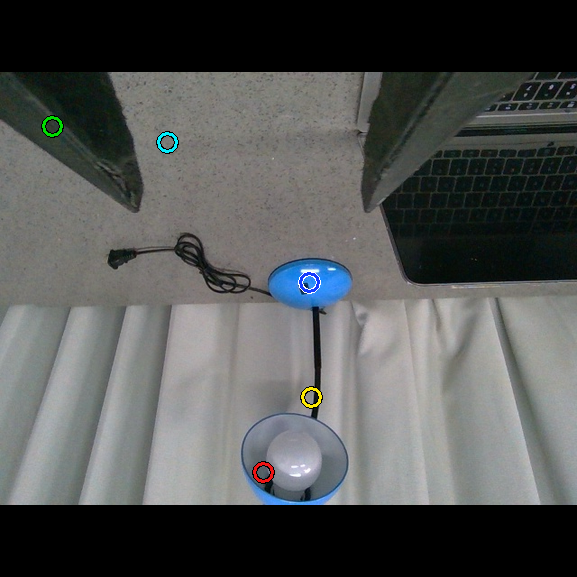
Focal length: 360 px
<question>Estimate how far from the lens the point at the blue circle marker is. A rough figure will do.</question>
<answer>0.60 m</answer>
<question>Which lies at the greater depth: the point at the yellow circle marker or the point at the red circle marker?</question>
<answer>The point at the yellow circle marker</answer>
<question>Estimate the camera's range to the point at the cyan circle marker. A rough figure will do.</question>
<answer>0.40 m</answer>
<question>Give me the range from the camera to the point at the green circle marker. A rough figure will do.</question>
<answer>0.07 m</answer>
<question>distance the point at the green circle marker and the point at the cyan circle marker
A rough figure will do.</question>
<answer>0.37 m</answer>
